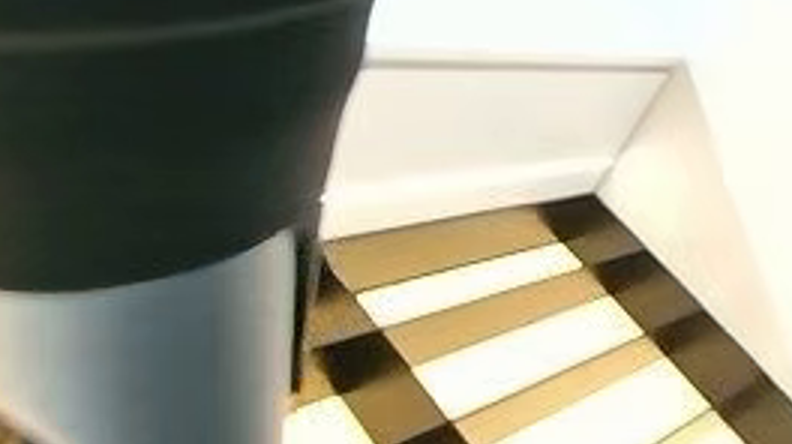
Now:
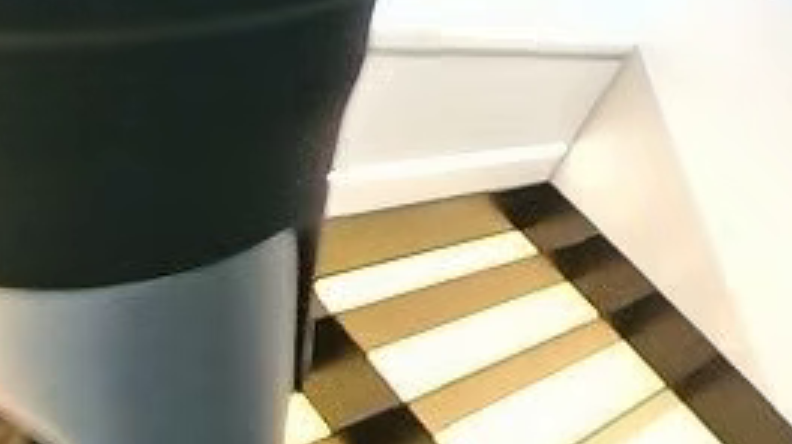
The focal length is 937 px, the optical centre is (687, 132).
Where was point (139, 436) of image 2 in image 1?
on the gripper
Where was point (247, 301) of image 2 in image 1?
on the gripper
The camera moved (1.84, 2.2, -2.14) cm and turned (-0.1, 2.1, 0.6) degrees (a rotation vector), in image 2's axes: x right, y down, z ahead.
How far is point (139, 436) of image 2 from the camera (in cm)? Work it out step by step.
Match in image 1: it moves with the camera, so can't triangulate
Estimated depth ~ 6.4 cm
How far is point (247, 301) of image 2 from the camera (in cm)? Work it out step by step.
Match in image 1: it moves with the camera, so can't triangulate
Estimated depth ~ 6.6 cm
